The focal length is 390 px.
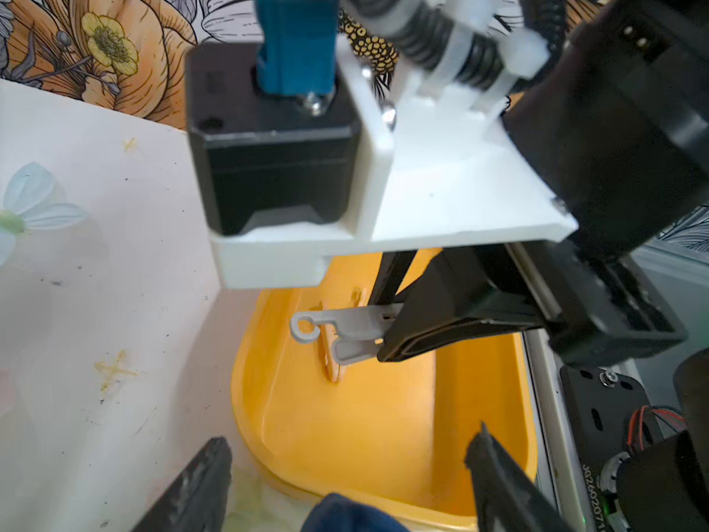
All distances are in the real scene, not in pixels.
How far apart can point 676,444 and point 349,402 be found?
0.195 metres

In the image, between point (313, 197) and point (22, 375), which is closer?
point (313, 197)

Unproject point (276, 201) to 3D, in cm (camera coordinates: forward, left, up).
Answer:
(7.9, 1.6, 1.3)

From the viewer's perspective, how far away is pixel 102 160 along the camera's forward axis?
36.4 centimetres

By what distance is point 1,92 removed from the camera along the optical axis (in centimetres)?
38.6

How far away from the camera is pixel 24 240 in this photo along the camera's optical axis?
0.294m

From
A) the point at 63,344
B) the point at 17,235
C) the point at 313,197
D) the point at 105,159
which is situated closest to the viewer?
the point at 313,197

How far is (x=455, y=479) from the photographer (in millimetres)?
251

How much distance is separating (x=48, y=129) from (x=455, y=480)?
45.3 cm

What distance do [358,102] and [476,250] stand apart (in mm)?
64

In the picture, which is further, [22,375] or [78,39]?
[78,39]

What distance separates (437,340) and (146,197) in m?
0.302

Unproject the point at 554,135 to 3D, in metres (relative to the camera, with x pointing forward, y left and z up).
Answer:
(0.107, -0.056, 0.034)

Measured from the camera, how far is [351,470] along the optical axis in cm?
24.5

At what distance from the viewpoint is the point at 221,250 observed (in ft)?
0.279

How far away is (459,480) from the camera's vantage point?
9.79 inches

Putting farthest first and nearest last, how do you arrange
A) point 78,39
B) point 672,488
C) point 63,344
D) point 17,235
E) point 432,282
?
point 78,39
point 17,235
point 63,344
point 672,488
point 432,282

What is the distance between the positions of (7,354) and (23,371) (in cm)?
1.6

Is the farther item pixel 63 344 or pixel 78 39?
pixel 78 39

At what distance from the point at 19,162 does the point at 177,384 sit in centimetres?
25.1

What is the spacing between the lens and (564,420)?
0.300m

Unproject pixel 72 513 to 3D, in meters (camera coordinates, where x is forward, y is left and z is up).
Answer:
(0.207, 0.144, -0.118)

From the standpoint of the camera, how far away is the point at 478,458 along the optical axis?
0.095 m
